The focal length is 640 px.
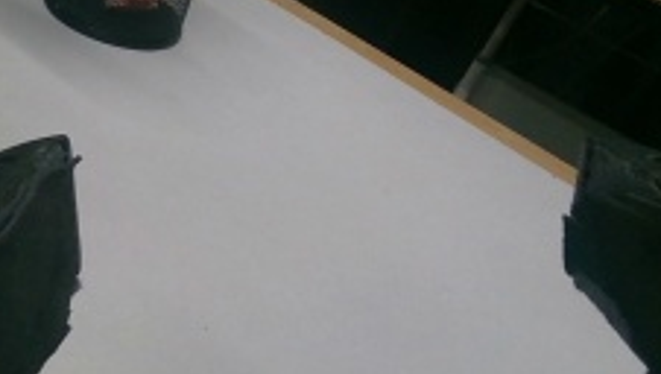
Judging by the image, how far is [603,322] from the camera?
329mm

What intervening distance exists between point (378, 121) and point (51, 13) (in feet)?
0.683

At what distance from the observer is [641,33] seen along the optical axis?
1614 mm

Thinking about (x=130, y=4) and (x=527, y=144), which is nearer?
(x=130, y=4)

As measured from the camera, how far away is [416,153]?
0.395 meters

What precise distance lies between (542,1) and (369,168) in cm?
147.5

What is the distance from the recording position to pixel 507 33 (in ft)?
5.531

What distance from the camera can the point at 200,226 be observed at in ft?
0.830

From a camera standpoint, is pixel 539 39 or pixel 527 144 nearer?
pixel 527 144

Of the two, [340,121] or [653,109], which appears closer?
[340,121]

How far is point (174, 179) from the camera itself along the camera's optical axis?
0.882 feet

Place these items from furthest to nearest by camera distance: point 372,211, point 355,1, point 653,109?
point 355,1
point 653,109
point 372,211

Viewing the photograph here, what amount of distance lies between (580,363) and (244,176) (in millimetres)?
169

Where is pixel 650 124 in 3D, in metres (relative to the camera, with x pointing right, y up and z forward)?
(0.805, 0.163, 1.676)

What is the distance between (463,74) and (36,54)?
1572mm

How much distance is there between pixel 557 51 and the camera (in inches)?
66.57

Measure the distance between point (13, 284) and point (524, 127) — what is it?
1796mm

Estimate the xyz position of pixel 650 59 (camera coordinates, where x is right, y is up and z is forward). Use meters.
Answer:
(0.786, 0.318, 1.621)

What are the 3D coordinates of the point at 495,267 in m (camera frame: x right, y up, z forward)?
(0.081, -0.039, 0.329)

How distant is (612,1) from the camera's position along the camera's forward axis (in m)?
1.070

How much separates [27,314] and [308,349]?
162mm

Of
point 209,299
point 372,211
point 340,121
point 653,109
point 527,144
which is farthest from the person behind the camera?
point 653,109

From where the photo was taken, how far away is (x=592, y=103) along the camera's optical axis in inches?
67.33
